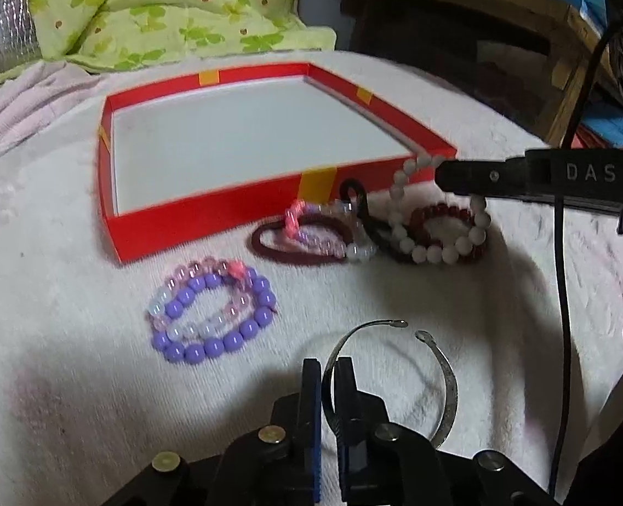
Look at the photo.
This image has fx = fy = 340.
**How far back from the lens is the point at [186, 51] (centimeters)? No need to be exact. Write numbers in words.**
fifty-six centimetres

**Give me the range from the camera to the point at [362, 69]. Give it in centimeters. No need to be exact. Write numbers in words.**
fifty-five centimetres

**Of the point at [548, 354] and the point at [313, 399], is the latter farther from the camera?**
no

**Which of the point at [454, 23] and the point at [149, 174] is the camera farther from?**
the point at [454, 23]

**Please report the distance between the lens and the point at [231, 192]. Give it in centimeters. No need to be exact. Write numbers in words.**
eighteen centimetres

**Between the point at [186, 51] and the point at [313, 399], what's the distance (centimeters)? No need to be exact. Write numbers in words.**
seventy centimetres

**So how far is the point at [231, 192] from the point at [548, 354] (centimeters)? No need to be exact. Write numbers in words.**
twenty-one centimetres

